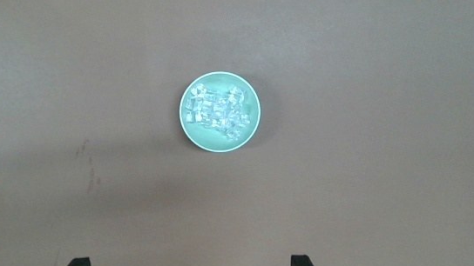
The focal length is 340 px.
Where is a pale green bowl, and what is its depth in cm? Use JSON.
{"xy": [208, 138], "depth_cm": 59.3}
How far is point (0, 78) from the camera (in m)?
0.606
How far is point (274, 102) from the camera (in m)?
0.611
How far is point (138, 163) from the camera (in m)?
0.631
